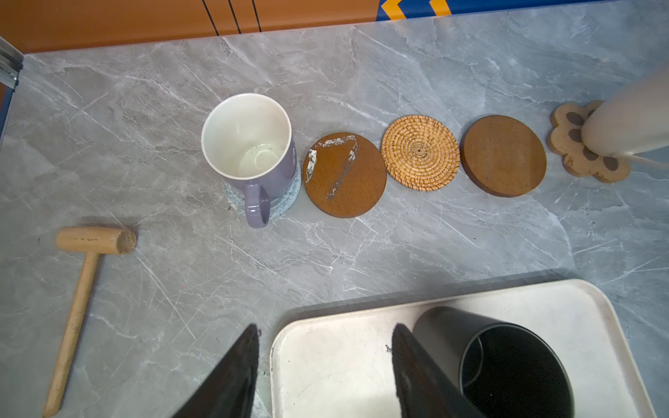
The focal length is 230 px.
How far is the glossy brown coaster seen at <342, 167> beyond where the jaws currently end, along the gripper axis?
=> Roughly 230 millimetres ahead of the tips.
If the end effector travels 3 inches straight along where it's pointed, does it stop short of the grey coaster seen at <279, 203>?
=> yes
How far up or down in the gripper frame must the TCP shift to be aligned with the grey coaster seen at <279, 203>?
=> The gripper should go 45 millimetres down.
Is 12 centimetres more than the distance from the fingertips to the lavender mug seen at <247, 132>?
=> no
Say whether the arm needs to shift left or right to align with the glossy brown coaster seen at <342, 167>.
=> From what I can see, right.
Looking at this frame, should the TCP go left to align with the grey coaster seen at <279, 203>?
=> yes
